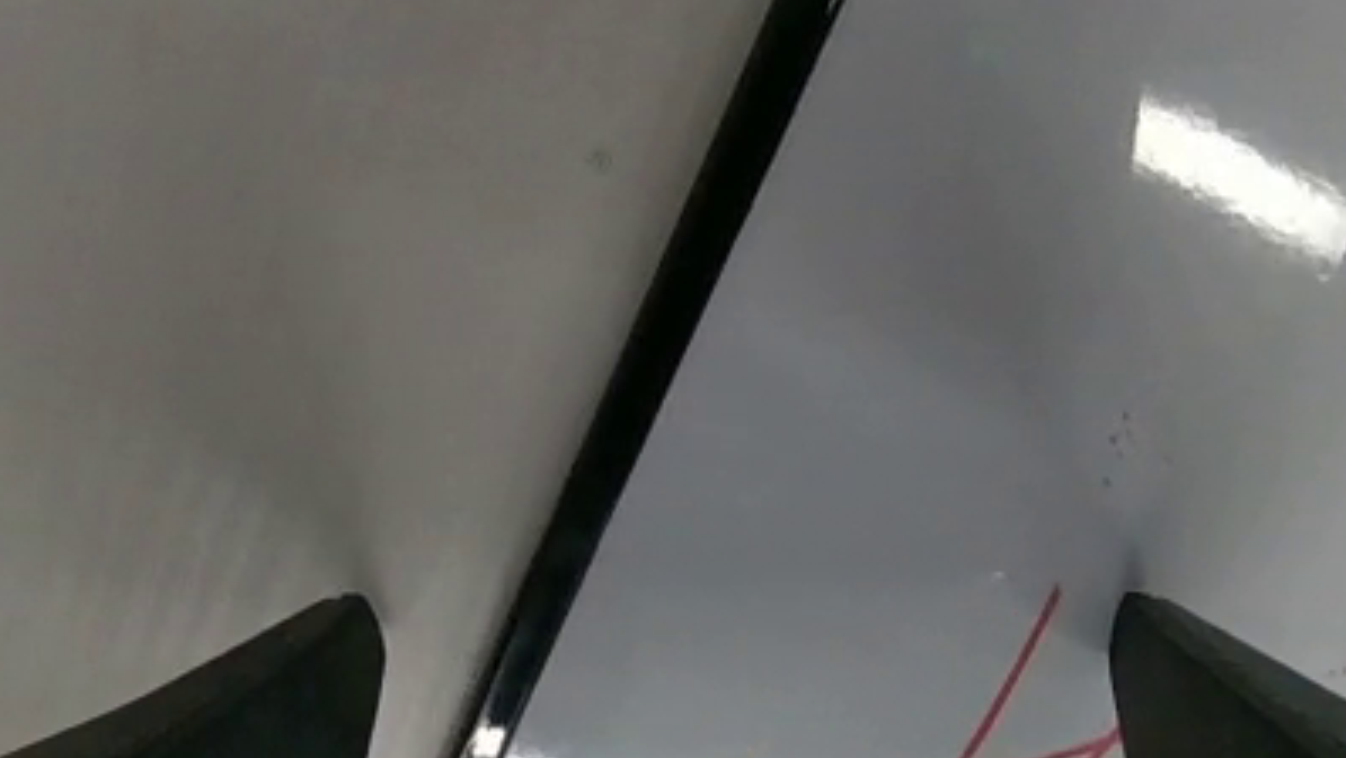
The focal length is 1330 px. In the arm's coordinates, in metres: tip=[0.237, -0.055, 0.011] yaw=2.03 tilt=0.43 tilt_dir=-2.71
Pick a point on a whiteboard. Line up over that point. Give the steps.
Whiteboard: pixel (1293, 225)
Where the gripper would land: (742, 624)
Gap right in the picture: about 0.054 m
Gap up in the picture: about 0.046 m
Picture right, in the arm's axes = (cos(yaw), sin(yaw)) = (cos(2.03), sin(2.03)) = (-0.443, 0.896)
Picture up, in the arm's axes = (-sin(yaw), cos(yaw)) = (-0.896, -0.443)
Move = gap right * picture right + gap up * picture up = 0.054 * (-0.443, 0.896) + 0.046 * (-0.896, -0.443) = (-0.065, 0.028) m
Goal = tip + move = (0.237, -0.055) + (-0.065, 0.028) = (0.172, -0.027) m
Length of the move = sqrt((-0.065)^2 + 0.028^2) = 0.071 m
Lined up already (within 0.02 m)? 0.071 >= 0.02, so no
